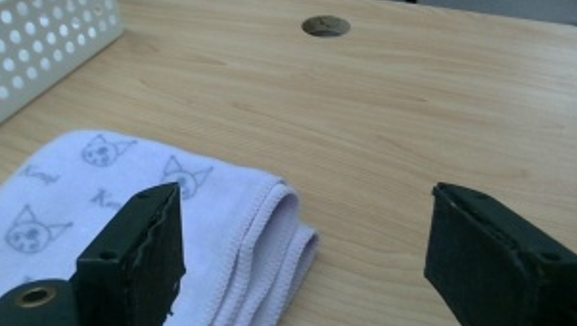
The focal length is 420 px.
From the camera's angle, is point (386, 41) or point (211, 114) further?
point (386, 41)

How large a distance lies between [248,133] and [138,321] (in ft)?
0.792

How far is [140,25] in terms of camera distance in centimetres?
43.7

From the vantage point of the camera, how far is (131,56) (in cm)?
39.0

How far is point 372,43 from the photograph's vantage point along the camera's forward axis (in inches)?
15.95

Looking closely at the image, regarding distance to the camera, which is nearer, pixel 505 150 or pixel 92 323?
pixel 92 323

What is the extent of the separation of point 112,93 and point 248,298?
238 mm

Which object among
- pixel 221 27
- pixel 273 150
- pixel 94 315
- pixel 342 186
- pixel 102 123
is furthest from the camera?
pixel 221 27

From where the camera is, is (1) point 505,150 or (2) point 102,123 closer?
(1) point 505,150

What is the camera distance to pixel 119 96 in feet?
1.119

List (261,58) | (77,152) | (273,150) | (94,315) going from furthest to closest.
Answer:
(261,58) → (273,150) → (77,152) → (94,315)

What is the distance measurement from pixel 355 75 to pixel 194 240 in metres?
0.220

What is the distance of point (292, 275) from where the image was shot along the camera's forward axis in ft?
0.651

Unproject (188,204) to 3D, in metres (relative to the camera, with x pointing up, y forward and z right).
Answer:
(-0.022, 0.218, -0.053)

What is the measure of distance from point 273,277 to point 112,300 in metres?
0.135

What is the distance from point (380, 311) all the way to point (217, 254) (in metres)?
0.085

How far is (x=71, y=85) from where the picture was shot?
35.4 cm

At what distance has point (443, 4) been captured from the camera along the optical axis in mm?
1825

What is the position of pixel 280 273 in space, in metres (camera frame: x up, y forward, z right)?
(-0.053, 0.199, -0.004)

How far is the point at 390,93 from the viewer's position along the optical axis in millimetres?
344

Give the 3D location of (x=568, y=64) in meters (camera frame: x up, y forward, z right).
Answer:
(0.086, 0.376, 0.243)

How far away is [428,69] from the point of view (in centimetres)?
37.0

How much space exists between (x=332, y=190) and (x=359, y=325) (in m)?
0.089
